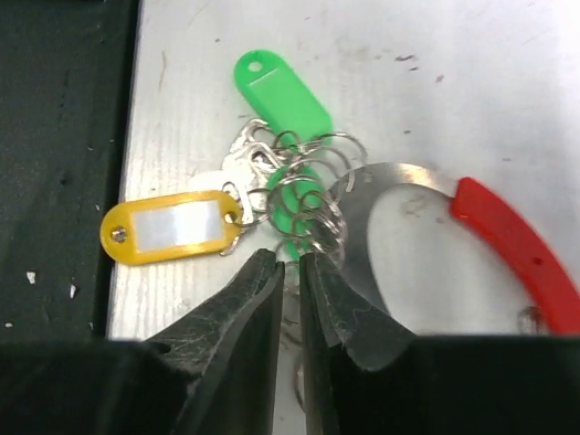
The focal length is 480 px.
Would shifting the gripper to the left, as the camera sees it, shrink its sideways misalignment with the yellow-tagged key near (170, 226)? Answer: yes
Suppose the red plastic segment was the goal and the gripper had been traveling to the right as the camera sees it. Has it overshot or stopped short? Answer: stopped short
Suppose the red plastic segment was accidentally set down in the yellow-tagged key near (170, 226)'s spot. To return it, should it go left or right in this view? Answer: right
